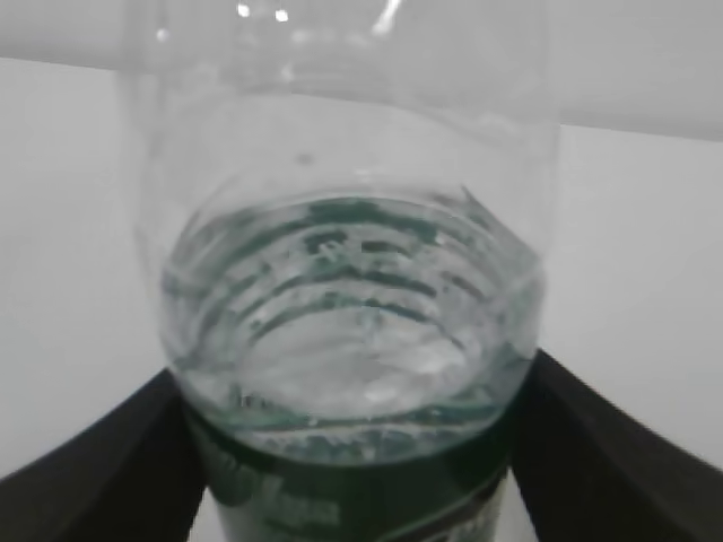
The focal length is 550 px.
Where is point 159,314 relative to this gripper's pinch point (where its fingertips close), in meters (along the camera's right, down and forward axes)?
(-0.079, 0.000, 0.096)

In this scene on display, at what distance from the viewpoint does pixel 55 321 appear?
0.21 metres

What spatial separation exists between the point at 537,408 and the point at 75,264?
0.21 m

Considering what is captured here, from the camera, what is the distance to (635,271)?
0.23 meters

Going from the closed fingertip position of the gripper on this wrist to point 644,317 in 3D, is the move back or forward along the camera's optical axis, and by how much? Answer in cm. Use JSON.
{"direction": "forward", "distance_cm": 8.6}

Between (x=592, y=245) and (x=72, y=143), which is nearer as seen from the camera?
(x=592, y=245)

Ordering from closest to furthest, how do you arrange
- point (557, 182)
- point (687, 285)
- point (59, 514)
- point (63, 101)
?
point (59, 514) < point (687, 285) < point (557, 182) < point (63, 101)

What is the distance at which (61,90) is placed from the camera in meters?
0.41

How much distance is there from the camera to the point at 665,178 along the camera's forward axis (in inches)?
11.32

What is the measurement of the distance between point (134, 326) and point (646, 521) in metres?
0.19

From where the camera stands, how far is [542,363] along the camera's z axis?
0.11 meters

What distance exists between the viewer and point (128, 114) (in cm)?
37.8

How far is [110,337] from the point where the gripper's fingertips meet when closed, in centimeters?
12.6

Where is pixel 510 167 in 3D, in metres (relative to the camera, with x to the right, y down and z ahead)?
(0.081, -0.046, 0.310)

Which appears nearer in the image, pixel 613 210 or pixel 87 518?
pixel 87 518

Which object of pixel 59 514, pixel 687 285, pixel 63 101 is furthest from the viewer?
pixel 63 101

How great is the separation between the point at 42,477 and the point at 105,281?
0.17 metres

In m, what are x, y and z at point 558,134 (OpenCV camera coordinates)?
(0.116, -0.069, 0.334)

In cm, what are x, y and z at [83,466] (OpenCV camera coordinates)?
(-3.7, 2.9, 7.4)

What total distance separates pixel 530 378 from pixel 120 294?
0.586 feet

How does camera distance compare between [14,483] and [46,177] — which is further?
[46,177]

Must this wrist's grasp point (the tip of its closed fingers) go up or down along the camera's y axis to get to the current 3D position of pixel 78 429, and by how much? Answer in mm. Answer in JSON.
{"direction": "down", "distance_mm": 30}

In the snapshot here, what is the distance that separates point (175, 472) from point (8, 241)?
21.4 centimetres

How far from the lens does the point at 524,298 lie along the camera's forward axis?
22.0cm

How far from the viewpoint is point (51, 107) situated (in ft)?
1.27

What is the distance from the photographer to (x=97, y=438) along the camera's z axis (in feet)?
0.27
